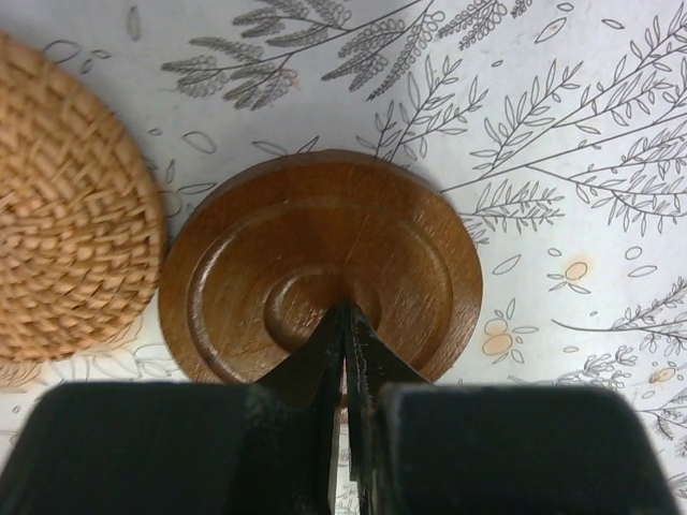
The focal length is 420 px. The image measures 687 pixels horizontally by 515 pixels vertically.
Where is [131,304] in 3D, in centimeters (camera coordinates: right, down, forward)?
(-7.1, 1.4, 13.8)

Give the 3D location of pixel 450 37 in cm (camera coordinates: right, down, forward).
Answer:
(2.8, -6.1, 11.3)

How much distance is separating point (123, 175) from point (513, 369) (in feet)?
0.545

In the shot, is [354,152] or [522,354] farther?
[522,354]

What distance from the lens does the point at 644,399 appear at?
0.205m

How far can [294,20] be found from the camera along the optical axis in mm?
107

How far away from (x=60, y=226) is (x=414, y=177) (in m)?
0.106

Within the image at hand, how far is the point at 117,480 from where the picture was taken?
0.030 m

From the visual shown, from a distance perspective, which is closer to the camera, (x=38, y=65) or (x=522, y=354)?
(x=38, y=65)

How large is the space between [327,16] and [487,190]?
0.234 ft

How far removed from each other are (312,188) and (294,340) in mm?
58

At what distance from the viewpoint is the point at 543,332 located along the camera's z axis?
173 mm

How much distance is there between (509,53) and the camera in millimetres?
117

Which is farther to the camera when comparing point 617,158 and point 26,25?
point 617,158

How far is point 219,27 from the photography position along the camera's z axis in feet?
0.347

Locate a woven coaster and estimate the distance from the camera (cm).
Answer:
(64, 204), 11.9 cm

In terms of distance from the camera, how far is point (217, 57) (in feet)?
0.358

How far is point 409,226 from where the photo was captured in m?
0.133
